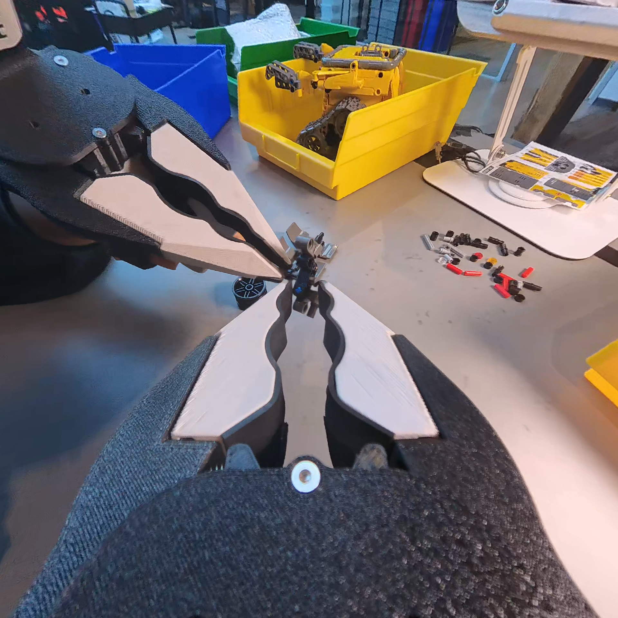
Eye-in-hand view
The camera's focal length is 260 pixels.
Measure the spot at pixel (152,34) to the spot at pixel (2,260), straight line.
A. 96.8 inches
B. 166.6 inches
A.
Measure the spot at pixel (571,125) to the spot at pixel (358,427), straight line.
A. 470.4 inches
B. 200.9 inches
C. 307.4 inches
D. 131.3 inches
D.
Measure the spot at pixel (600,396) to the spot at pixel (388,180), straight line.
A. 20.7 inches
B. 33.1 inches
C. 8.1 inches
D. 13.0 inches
D.
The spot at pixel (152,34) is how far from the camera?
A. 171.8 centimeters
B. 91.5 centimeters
A.
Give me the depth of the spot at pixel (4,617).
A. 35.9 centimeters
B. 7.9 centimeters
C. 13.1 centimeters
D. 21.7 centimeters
C.
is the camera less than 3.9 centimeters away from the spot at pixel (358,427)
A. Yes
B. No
B.
